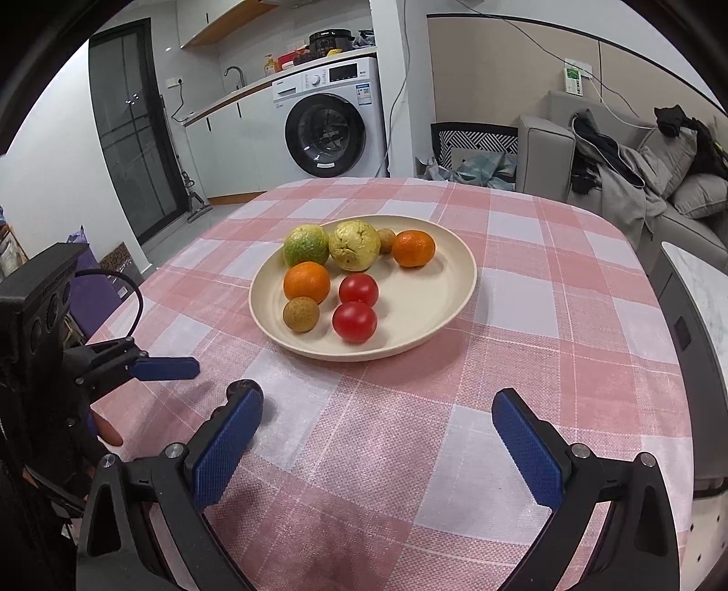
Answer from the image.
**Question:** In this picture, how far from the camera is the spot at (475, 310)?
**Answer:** 0.22 meters from the camera.

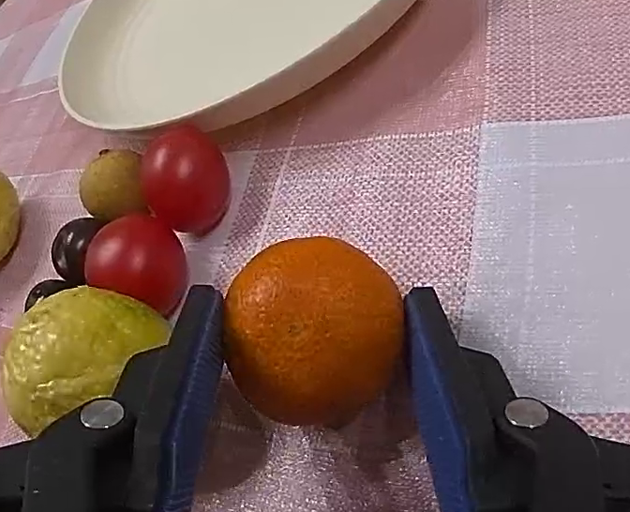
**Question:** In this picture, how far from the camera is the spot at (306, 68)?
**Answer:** 0.16 meters from the camera.

